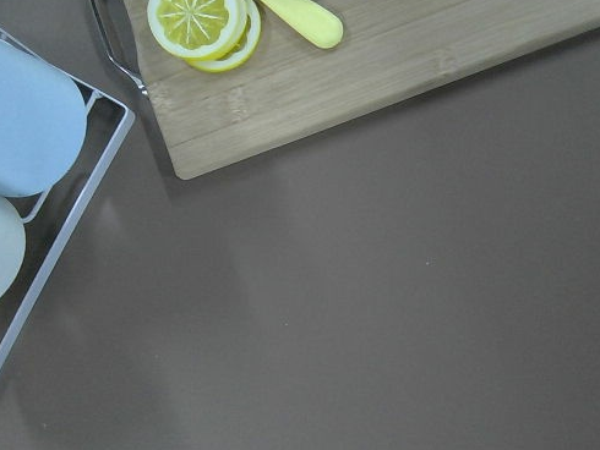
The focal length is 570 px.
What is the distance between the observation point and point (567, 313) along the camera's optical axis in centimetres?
36.0

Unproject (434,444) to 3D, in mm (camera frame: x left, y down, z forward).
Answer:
(-85, 139, 357)

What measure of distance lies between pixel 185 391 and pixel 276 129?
0.180 metres

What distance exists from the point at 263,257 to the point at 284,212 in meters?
0.033

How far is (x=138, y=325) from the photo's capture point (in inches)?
14.61

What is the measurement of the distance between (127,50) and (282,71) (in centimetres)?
10.8

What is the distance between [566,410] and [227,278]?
0.229 meters

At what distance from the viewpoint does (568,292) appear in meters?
0.361

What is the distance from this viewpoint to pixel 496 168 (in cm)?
36.9

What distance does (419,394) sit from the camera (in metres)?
0.360

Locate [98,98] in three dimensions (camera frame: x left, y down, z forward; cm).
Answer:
(13.3, -8.4, 37.7)

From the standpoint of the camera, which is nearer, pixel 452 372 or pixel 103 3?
pixel 452 372

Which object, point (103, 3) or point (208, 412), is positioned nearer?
point (208, 412)

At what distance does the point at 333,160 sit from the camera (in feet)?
1.227

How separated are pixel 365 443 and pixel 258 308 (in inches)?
4.29

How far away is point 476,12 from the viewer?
0.363 meters

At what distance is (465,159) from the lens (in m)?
0.370

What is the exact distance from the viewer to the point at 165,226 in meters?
0.376

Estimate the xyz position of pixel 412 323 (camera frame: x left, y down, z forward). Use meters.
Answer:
(-0.071, 0.063, 0.364)

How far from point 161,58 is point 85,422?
0.797 ft
